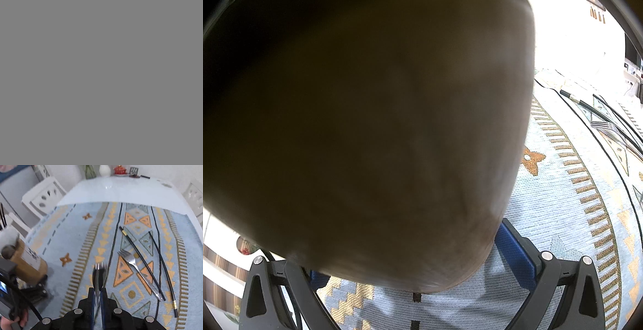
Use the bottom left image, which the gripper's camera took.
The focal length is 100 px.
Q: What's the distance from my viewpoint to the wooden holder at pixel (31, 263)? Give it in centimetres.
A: 20.9 cm
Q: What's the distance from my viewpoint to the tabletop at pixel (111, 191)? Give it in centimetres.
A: 50.9 cm
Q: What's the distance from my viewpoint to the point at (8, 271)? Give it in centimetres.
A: 12.2 cm
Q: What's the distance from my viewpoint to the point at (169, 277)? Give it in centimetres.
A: 19.8 cm
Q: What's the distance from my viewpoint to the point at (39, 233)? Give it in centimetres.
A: 38.1 cm
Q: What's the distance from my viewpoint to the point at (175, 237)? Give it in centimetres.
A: 26.1 cm
